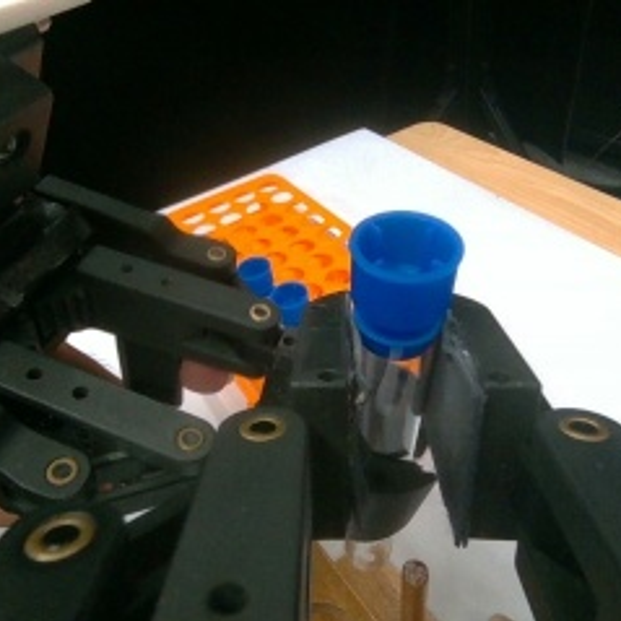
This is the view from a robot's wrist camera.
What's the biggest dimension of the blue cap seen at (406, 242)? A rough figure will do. about 2 centimetres
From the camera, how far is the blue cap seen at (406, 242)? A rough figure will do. about 7 centimetres
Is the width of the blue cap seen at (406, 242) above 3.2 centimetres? no
